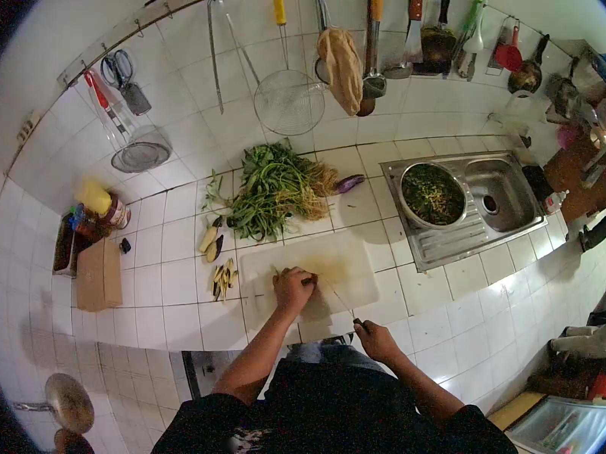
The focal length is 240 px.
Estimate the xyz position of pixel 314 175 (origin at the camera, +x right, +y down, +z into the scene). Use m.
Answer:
(0.034, -0.158, 0.710)

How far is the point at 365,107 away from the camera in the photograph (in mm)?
606

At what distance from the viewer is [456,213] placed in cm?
64.9

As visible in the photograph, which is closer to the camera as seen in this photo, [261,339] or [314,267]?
[261,339]

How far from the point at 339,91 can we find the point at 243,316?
641 millimetres

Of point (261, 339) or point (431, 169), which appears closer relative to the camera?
point (261, 339)

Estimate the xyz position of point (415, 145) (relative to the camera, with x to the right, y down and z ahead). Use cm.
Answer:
(41.9, -30.7, 77.2)

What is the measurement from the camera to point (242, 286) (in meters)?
0.665

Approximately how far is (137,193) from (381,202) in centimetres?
99.1

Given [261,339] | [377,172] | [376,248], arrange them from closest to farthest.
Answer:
[261,339]
[376,248]
[377,172]

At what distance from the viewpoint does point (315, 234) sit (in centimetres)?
70.4

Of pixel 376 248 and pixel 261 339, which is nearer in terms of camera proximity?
pixel 261 339

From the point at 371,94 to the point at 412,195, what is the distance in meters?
0.345

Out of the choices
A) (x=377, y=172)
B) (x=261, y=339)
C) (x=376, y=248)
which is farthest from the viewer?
(x=377, y=172)

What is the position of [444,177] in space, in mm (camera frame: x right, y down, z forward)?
(469, -166, 664)

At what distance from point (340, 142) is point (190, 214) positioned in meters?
0.595

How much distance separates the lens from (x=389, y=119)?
2.308 ft

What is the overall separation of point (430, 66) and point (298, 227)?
2.062 feet

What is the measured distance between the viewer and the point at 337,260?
2.192ft

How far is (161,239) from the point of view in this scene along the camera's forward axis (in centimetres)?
75.9

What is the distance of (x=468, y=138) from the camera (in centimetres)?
71.7

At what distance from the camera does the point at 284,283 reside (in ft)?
1.930

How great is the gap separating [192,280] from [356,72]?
0.745 meters
